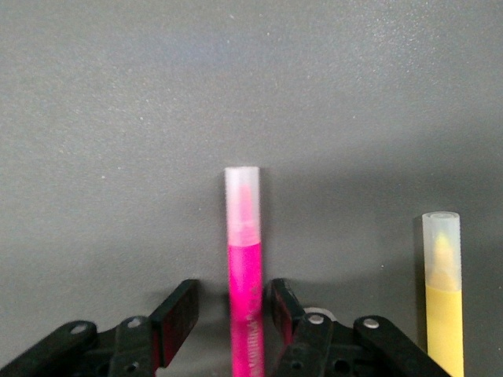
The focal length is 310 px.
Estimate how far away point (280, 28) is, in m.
0.14
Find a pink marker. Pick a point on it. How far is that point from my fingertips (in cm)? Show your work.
Where the fingertips would meet: pixel (234, 306), depth ~ 16.4 cm
Pink marker: pixel (244, 258), depth ~ 14.0 cm
Ahead = object depth - fingertip depth = 14.0 - 16.4 = -2.4 cm
Right of the fingertips ~ 0.6 cm
Down from the fingertips ~ -3.2 cm
Total distance = sqrt(ahead**2 + right**2 + down**2) = sqrt((-2.4)**2 + 0.6**2 + (-3.2)**2) = 4.0 cm
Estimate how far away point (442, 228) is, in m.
0.14
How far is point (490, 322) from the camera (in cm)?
15.4
